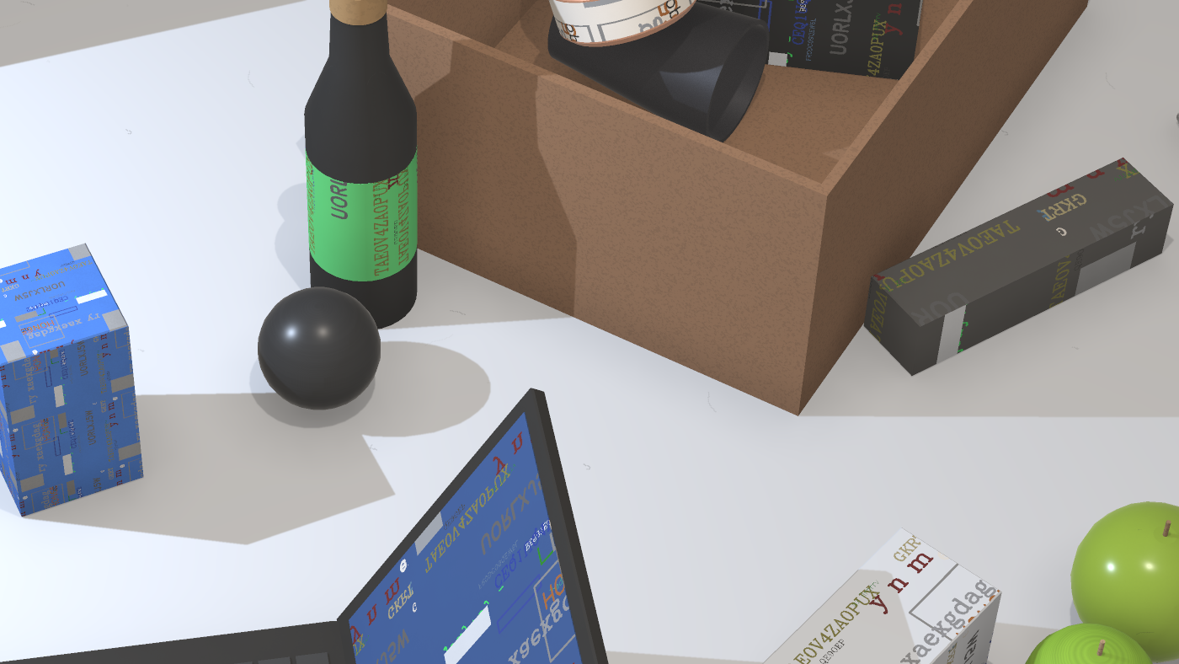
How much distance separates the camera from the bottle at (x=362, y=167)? 1.67m
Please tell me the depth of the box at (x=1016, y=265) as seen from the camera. 1.76m
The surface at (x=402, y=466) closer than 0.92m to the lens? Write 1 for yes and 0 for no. 0
